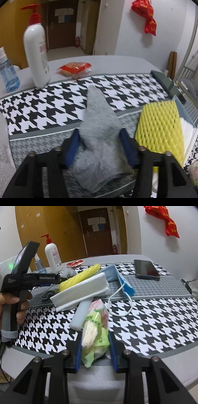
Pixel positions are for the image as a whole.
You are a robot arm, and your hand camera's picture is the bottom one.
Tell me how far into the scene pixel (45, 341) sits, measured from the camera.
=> About 14.3 centimetres
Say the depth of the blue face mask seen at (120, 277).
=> About 19.5 centimetres
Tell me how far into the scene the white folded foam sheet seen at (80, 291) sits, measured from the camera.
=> About 18.3 centimetres
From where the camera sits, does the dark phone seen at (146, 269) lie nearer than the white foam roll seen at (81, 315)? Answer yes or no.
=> No
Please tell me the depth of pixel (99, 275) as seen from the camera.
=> About 17.4 centimetres
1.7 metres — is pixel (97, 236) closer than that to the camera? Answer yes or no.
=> No
